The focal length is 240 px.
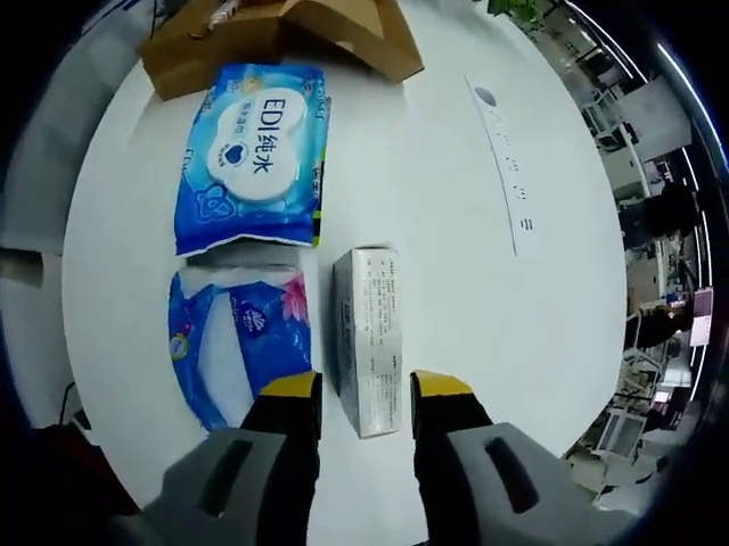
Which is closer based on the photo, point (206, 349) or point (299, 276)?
point (206, 349)

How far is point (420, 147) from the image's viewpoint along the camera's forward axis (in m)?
0.22

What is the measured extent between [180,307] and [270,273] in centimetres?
6.9

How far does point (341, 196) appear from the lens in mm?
195

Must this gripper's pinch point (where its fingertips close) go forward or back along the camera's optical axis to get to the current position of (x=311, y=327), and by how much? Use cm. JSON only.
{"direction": "forward", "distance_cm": 5.1}

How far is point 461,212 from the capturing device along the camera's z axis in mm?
224

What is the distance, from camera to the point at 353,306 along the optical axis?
0.418 ft

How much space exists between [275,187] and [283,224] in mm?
29

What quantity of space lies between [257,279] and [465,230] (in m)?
0.19

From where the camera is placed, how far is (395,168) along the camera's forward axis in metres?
0.21

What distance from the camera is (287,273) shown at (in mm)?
143

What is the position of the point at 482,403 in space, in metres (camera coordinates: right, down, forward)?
(0.129, 0.148, 0.211)

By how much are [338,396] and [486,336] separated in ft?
0.51

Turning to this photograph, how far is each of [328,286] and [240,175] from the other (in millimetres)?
107

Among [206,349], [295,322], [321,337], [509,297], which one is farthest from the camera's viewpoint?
[509,297]

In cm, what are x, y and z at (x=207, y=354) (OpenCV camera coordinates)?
(-8.7, 4.7, 10.6)

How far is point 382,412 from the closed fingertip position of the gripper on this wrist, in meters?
0.03

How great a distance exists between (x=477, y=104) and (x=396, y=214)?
23.8 centimetres

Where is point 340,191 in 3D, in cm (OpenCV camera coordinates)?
(-2.1, -6.5, 19.5)

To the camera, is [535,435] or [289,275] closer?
[289,275]

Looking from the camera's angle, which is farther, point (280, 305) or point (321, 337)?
point (321, 337)

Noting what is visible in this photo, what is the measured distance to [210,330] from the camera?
0.11 metres

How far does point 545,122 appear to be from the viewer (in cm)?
31.2

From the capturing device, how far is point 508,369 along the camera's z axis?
0.22 meters

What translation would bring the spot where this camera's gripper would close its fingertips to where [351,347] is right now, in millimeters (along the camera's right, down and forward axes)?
(-19, -10, 4)

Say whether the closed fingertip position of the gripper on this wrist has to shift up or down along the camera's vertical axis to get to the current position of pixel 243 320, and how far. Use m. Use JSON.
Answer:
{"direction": "up", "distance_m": 0.027}

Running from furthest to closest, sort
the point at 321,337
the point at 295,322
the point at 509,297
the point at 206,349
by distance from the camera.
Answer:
the point at 509,297 → the point at 321,337 → the point at 295,322 → the point at 206,349
